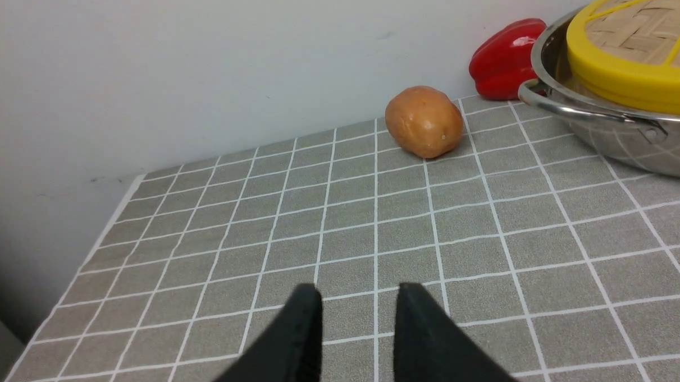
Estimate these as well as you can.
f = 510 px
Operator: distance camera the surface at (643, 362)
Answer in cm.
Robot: 25.9 cm.
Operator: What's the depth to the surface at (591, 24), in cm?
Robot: 39.9 cm.
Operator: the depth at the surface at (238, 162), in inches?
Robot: 22.0 in.
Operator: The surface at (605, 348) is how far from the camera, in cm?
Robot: 27.1 cm.
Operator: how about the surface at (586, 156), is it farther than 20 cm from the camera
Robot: Yes.
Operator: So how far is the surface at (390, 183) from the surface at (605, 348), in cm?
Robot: 22.1 cm.
